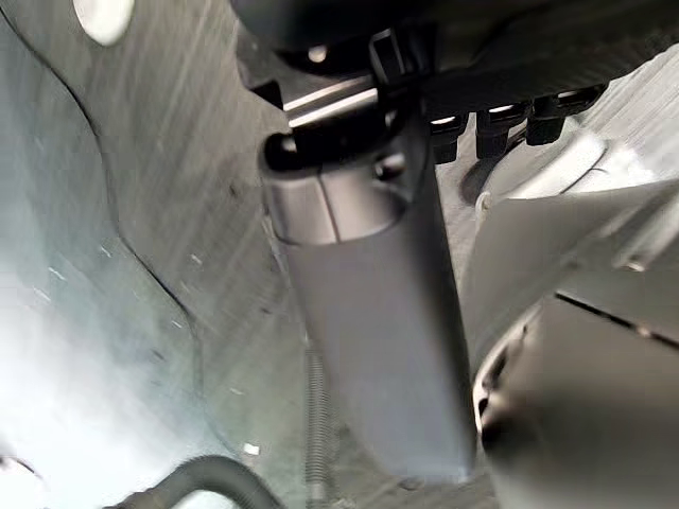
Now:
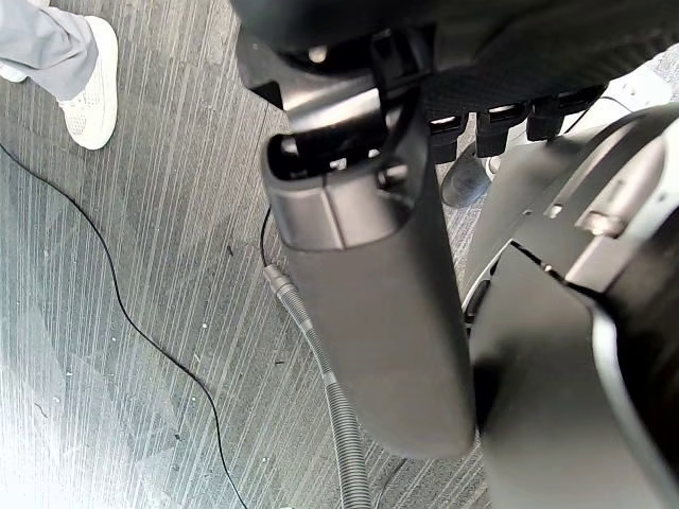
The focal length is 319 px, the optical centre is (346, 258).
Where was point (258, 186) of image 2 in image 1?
hidden
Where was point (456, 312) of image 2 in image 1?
on the gripper
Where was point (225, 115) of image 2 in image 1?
hidden
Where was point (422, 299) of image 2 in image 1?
on the gripper
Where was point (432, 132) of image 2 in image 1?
on the gripper
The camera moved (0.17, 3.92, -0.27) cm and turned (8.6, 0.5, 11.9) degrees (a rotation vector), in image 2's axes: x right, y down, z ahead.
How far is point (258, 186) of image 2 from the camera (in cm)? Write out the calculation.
In image 1: hidden, so can't triangulate
Estimated depth ≈ 66.1 cm
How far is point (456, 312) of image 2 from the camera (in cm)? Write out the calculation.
In image 1: it moves with the camera, so can't triangulate
Estimated depth ≈ 5.6 cm
